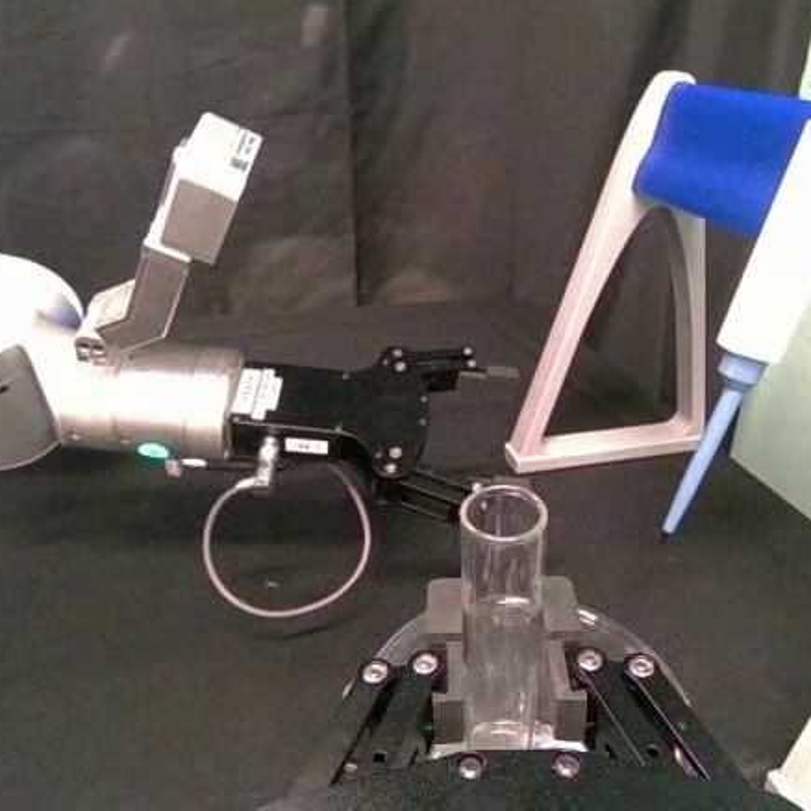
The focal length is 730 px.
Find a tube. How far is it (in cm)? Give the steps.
Pixel: (502, 515)
Edges: (463, 617), (543, 617)
Span in the image = 543 - 463 = 80 px
Physical span ≈ 1.5 cm
Distance from the camera = focal length × physical span / span in the image = 730 × 1.5 / 80 = 13.7 cm
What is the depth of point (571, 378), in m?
0.679
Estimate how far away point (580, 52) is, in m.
0.764
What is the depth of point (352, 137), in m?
0.742
